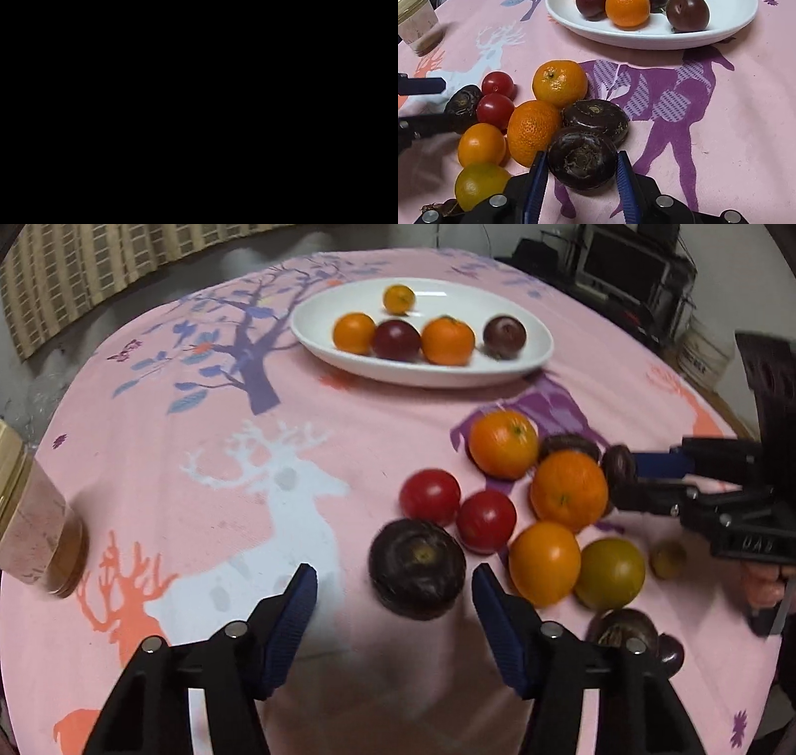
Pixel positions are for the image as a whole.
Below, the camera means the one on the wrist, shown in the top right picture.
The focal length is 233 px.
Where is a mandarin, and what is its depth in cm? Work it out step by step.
Position in the image: (559, 83)
Opposite edges: (532, 84), (587, 84)
Span in pixels = 587 - 532 = 55 px
Physical span ~ 4.3 cm
Distance from the camera = focal length * physical span / span in pixels = 233 * 4.3 / 55 = 18.2 cm
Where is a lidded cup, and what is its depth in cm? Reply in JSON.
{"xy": [412, 20], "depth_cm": 28.5}
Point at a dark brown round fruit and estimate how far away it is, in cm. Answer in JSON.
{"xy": [582, 157], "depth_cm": 12.1}
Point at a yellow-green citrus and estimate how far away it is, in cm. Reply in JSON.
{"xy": [481, 183], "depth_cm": 11.7}
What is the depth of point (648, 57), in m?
0.20
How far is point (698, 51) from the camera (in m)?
0.19
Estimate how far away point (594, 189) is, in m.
0.14
